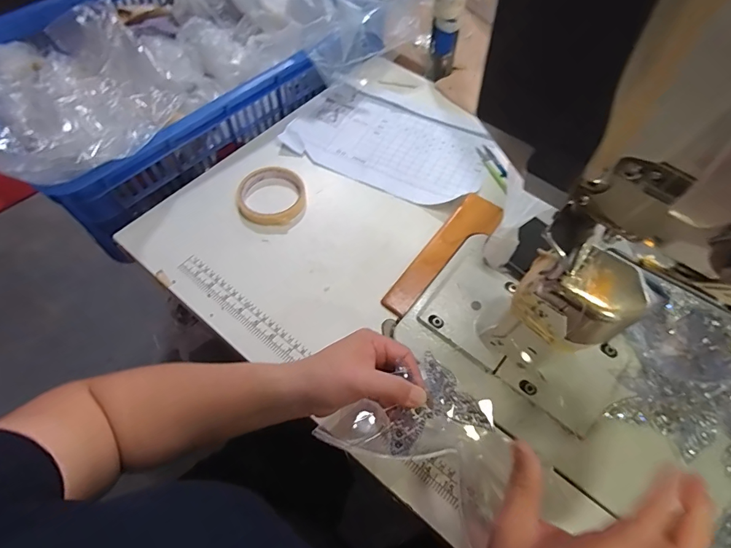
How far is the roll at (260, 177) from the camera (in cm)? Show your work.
Opposite edges: (235, 198), (306, 198)
Real span ≈ 9.6 cm
Span in pixels = 306 - 235 = 71 px
Focal length ≈ 420 px
Depth = focal length × real span / span in pixels = 420 × 9.6 / 71 = 56.8 cm
